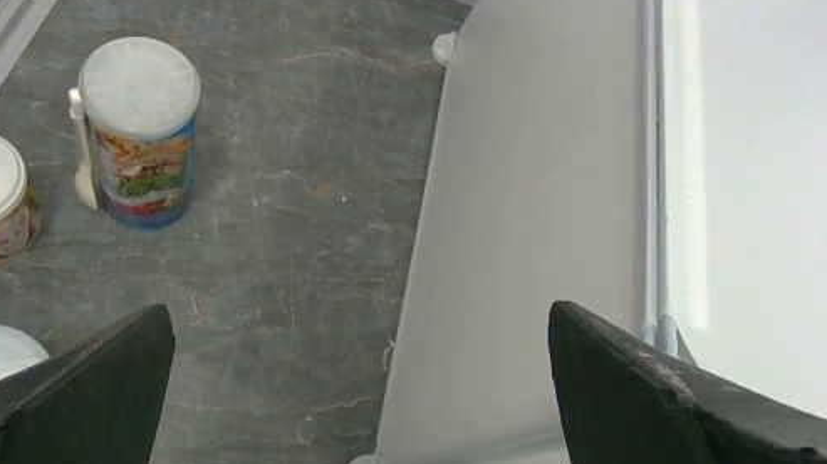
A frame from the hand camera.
Q: Before I do anything, I need to know how wide the colourful can seen at (140, 86) is. Report lengths in inches.
A: 2.3 inches
Q: Can you tell how far the colourful can seen at (140, 86) is from the camera (inches)?
A: 14.7 inches
